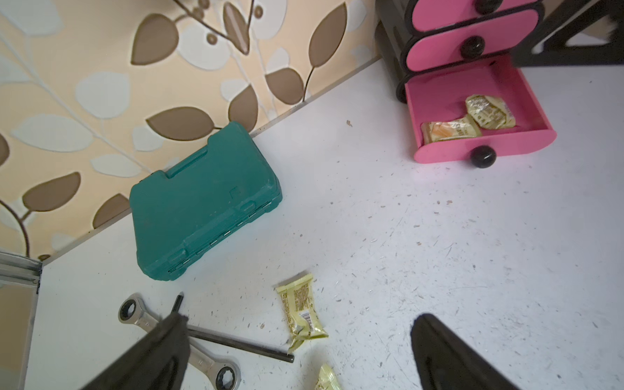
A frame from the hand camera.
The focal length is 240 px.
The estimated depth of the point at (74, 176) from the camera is 0.403 m.
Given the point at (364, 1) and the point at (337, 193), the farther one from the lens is the point at (364, 1).
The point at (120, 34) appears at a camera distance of 0.319 m.
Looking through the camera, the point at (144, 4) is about 0.312 m away.
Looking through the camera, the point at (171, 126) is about 0.430 m away.
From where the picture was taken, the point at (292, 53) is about 0.460 m away.
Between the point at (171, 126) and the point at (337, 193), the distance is 0.332 m.
